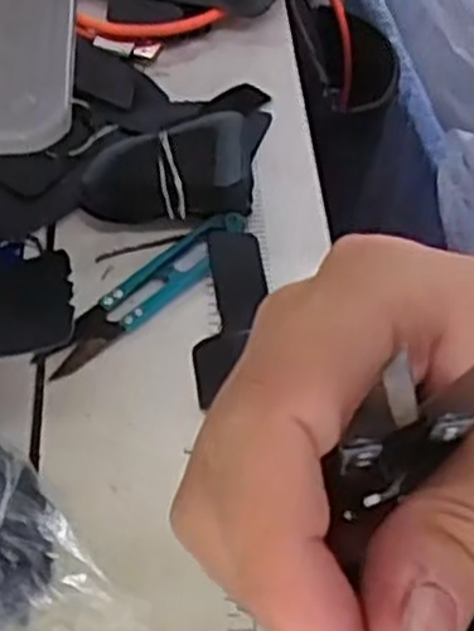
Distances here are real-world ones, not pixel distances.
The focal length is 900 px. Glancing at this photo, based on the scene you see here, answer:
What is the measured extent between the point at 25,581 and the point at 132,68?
265mm

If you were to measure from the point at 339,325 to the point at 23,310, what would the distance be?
0.178m

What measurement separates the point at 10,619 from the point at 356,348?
18.0cm

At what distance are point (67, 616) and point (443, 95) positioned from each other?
1.897 feet

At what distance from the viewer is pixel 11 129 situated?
29.2 cm

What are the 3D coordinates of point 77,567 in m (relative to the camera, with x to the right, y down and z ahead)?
(-0.051, 0.080, 0.286)

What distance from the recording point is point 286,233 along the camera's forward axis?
0.391 m

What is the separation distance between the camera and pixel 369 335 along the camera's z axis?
5.77 inches

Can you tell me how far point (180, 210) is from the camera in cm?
37.6

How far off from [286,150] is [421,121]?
296 millimetres

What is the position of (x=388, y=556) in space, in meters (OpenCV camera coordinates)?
(0.022, 0.036, 0.139)

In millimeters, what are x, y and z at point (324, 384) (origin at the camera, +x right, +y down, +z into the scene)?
(13, 11, 141)

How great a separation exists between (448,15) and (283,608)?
0.625 metres

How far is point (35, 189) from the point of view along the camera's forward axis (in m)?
0.406

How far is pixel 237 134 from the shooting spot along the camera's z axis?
1.217 feet

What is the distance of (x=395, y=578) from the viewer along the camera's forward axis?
135mm

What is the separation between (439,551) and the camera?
5.52 inches

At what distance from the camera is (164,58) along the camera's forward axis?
458 mm
